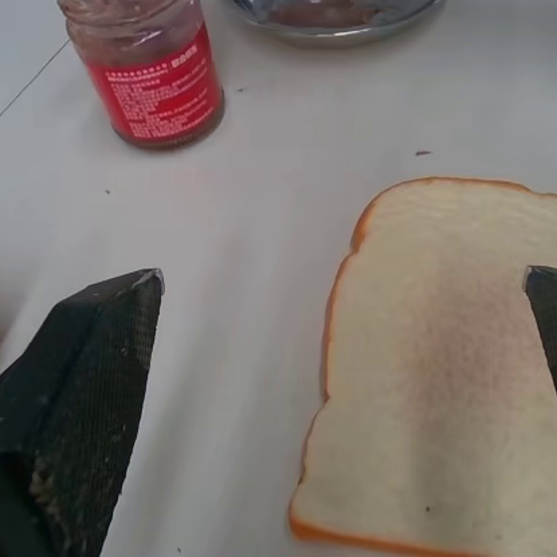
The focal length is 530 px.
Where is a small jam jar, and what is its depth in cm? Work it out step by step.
Location: (137, 36)
Opposite edges: (85, 62), (203, 20)
Size in pixels = sqrt((203 - 85)**2 + (62 - 20)**2) = 125 px
Real size ~ 5.1 cm
Depth = focal length * real size / size in pixels = 530 * 5.1 / 125 = 21.6 cm
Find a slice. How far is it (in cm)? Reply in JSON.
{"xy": [442, 452], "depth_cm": 15.3}
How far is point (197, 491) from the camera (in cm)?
16.3
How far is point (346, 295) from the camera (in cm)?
18.5
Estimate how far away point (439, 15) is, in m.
0.297
